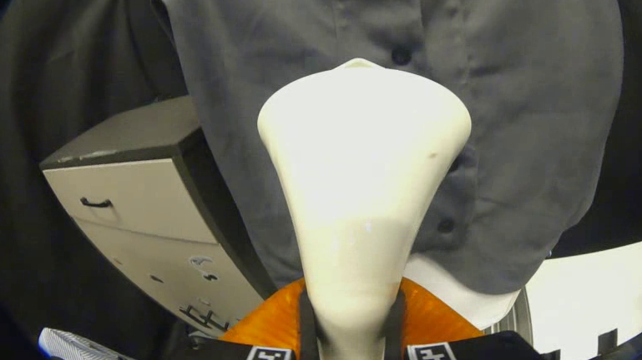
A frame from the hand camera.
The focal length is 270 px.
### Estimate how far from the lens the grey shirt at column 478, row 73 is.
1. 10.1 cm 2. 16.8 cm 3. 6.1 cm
2

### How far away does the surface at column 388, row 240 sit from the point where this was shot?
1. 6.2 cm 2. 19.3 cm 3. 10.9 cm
3

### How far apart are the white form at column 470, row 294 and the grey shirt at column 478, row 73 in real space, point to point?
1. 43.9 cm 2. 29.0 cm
2

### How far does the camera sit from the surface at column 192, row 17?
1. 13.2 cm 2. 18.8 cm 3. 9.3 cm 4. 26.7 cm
2

